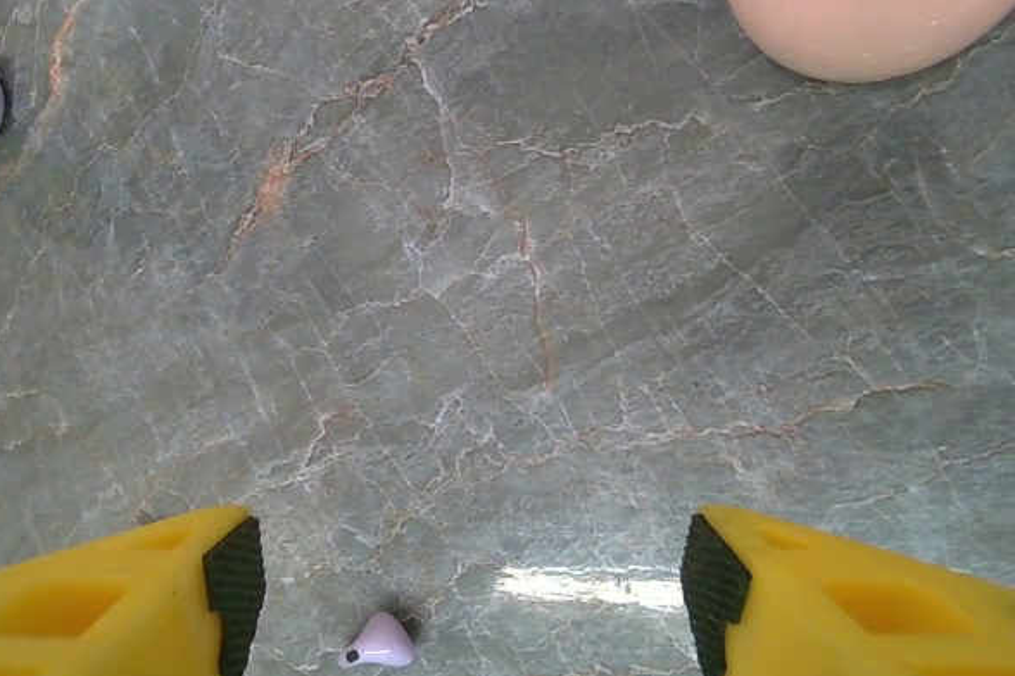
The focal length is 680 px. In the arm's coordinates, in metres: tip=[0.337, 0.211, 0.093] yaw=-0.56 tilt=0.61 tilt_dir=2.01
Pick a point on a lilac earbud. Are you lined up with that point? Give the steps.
Lilac earbud: pixel (378, 640)
Spot straight below the gripper: (634, 393)
Offset right in the picture ≈ -0.069 m
Offset up in the picture ≈ -0.081 m
Picture right, in the arm's axes = (cos(yaw), sin(yaw)) = (cos(-0.56), sin(-0.56)) = (0.847, -0.531)
Picture up, in the arm's axes = (-sin(yaw), cos(yaw)) = (0.531, 0.847)
Move = offset right · picture right + offset up · picture up = -0.069 · (0.847, -0.531) + (-0.081) · (0.531, 0.847) = (-0.101, -0.032) m
Goal = tip + move = (0.337, 0.211) + (-0.101, -0.032) = (0.236, 0.179) m
Distance to move = √((-0.101)² + (-0.032)²) = 0.106 m
Lined up (within 0.02 m)? 0.106 ≥ 0.02, so no
